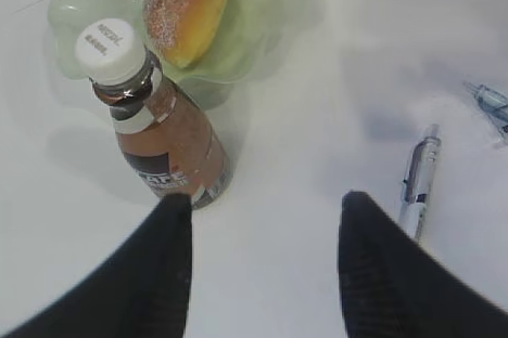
> Relative to the white pen at pixel [423, 157], tell me if the coffee bottle at pixel [170, 145] is right or left in the image. Answer in JSON.
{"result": "left"}
> Considering the gripper fingers open to 2 centimeters, is the coffee bottle at pixel [170, 145] too wide to fit between them? Answer in JSON.
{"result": true}
